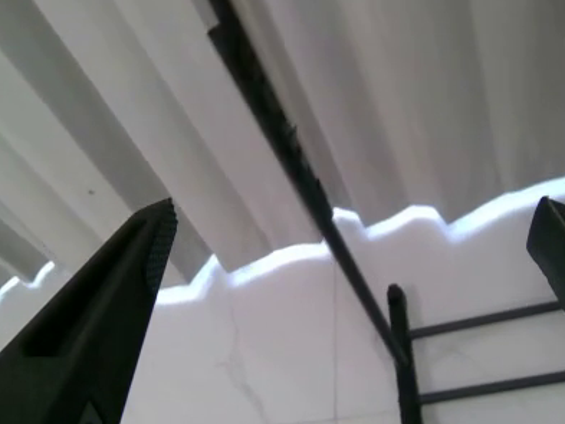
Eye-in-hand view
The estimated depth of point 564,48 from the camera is 88.1 cm.
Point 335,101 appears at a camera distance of 100.5 cm.
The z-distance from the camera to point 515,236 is 99.4 cm.
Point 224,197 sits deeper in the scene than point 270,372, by 15.6 cm.
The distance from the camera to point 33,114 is 105.1 cm.
